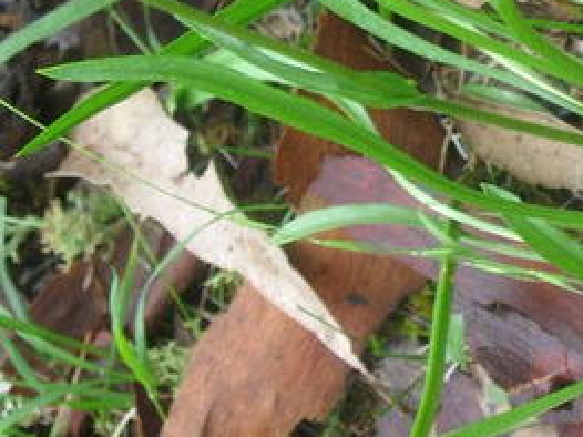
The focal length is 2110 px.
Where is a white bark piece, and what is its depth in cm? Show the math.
Location: (191, 207)
Opposite edges: (91, 118), (362, 367)
Size in the image = √((362 - 91)² + (367 - 118)²) = 368 px
Physical size ≈ 7.8 cm
Depth = focal length · physical size / size in the image = 2110 · 7.8 / 368 = 44.7 cm
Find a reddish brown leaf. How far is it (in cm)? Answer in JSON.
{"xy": [275, 349], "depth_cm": 43.4}
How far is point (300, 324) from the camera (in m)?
0.432
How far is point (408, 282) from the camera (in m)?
0.426
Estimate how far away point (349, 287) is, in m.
0.426
